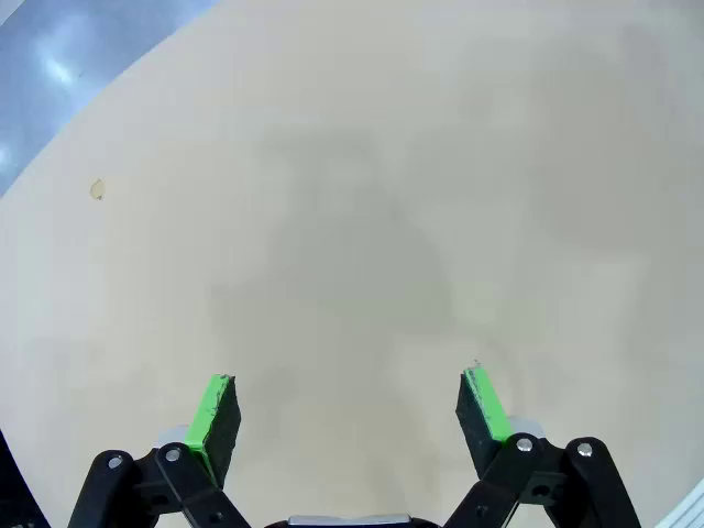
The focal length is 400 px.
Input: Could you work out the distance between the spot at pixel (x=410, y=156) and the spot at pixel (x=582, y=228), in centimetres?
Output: 13.1
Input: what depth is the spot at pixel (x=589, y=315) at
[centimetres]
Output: 23.8
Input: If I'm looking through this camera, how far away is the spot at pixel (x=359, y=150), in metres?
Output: 0.268
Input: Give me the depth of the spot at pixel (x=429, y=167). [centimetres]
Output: 26.1
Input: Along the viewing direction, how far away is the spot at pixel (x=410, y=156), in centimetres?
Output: 26.3
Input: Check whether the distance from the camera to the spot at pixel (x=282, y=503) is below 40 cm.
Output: yes
